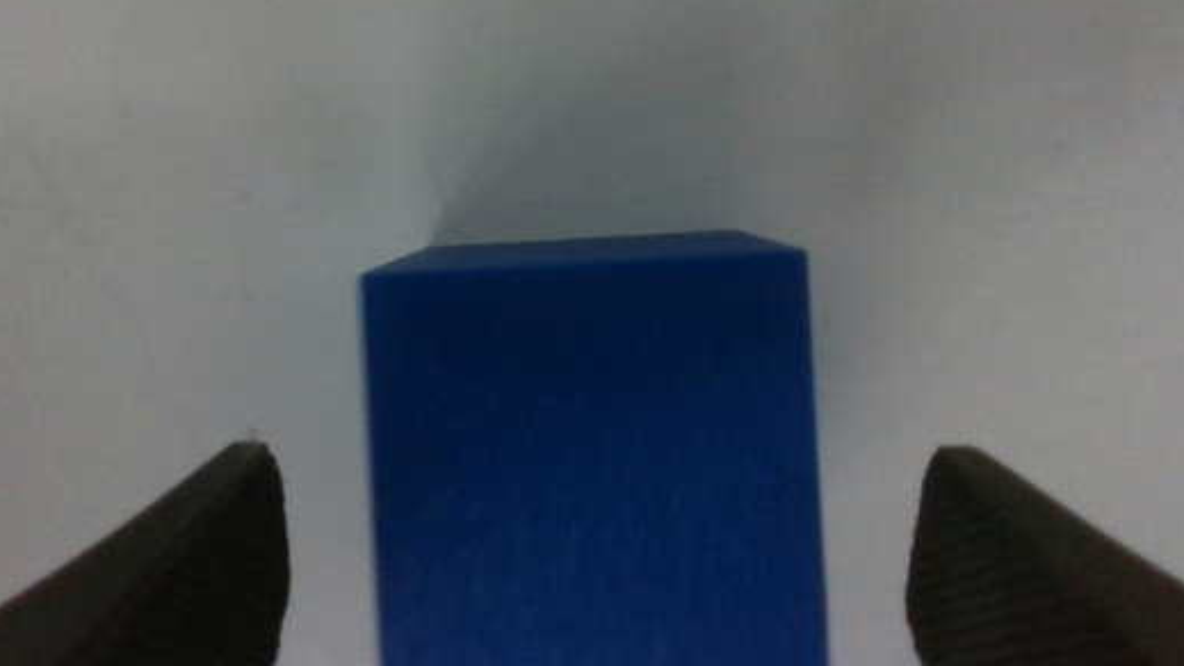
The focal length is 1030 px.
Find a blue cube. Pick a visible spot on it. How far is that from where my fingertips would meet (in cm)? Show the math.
Where the fingertips would meet: at (587, 538), depth: about 11.9 cm
Blue cube: at (592, 366), depth: about 11.5 cm
Ahead = object depth - fingertip depth = 11.5 - 11.9 = -0.4 cm
Right of the fingertips: about 0.0 cm
Down from the fingertips: about -2.0 cm
Straight-line distance = sqrt(ahead^2 + right^2 + down^2) = sqrt((-0.4)^2 + 0.0^2 + (-2.0)^2) = 2.0 cm
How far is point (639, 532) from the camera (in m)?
0.115
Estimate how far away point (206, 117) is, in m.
0.163
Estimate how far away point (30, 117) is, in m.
0.163
